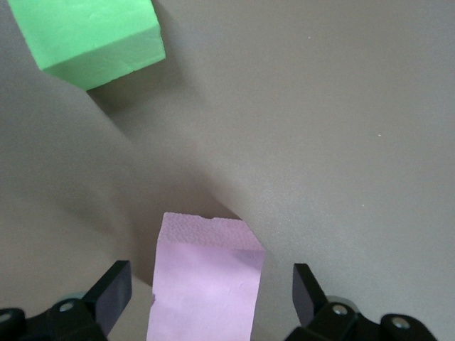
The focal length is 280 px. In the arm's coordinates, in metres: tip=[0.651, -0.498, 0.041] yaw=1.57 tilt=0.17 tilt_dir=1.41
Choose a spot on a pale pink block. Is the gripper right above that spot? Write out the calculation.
Pale pink block: at (209, 262)
Where the gripper would land: (212, 277)
Offset right in the image: about -0.003 m
Offset up in the image: about 0.016 m
Image right, in the arm's axes = (cos(yaw), sin(yaw)) = (cos(1.57), sin(1.57)) = (0.001, 1.000)
Image up, in the arm's axes = (-sin(yaw), cos(yaw)) = (-1.000, 0.001)
Move = offset right * image right + offset up * image up = -0.003 * (0.001, 1.000) + 0.016 * (-1.000, 0.001) = (-0.016, -0.003) m
Target = tip + move = (0.651, -0.498) + (-0.016, -0.003) = (0.635, -0.501) m
Length of the move = sqrt((-0.016)^2 + (-0.003)^2) = 0.016 m
Lined up (within 0.02 m)? 0.016 < 0.02, so yes
